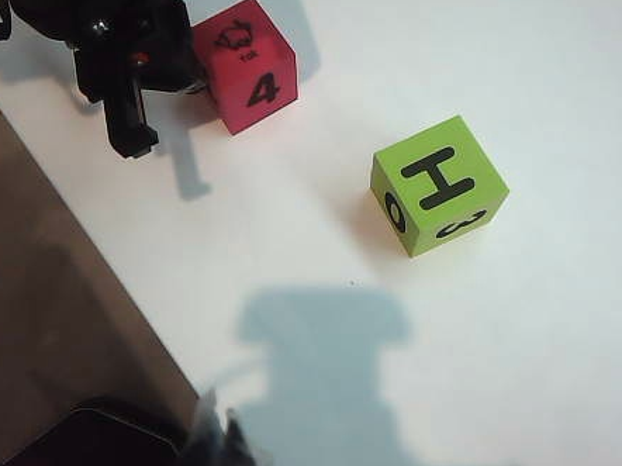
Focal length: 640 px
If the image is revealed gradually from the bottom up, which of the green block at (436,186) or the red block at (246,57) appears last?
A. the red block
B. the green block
A

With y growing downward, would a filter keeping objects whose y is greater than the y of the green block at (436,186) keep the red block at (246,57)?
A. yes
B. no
B

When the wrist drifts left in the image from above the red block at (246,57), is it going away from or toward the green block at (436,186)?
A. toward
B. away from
B

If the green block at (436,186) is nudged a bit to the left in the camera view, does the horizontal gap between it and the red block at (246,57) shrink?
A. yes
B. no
A

